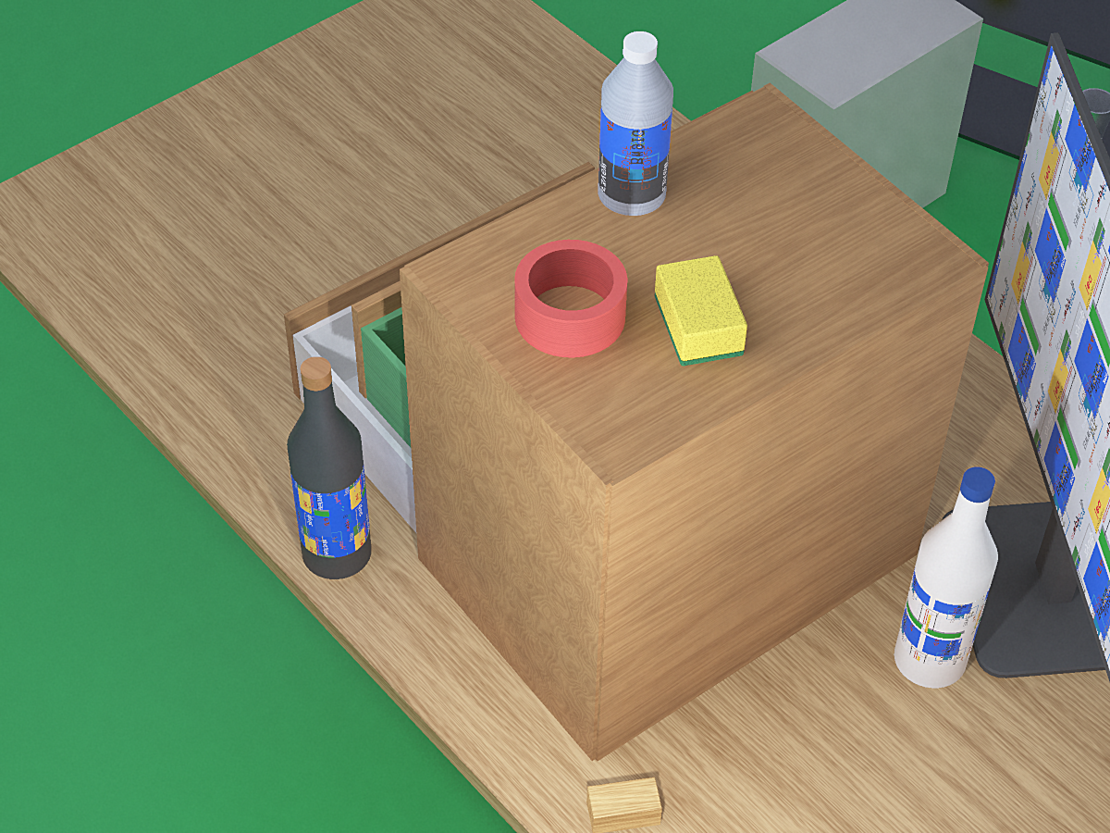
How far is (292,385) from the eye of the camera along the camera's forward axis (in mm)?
2390

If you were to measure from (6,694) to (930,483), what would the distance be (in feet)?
5.161

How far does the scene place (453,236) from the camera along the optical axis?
7.703 feet

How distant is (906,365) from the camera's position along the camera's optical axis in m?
1.927

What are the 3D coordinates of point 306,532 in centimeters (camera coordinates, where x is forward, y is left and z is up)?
(216.3, 26.2, -12.3)

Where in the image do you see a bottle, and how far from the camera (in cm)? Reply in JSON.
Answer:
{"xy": [328, 480], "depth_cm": 208.2}

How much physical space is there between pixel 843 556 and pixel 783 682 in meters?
0.146

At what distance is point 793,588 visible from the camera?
209.5 cm

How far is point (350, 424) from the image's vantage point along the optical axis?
6.827 ft

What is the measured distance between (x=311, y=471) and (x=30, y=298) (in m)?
0.593

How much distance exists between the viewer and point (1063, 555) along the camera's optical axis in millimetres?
2128

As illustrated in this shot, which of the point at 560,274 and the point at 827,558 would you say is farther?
the point at 827,558

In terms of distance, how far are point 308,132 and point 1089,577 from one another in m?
1.193

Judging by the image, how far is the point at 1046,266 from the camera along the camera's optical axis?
2.085m

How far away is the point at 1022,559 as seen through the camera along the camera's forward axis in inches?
87.73

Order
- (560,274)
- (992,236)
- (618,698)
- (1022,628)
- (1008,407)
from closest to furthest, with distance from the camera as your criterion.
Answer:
(560,274) → (618,698) → (1022,628) → (1008,407) → (992,236)

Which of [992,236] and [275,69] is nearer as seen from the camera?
[275,69]

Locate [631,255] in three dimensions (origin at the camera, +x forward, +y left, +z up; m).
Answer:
(1.905, -0.071, 0.149)
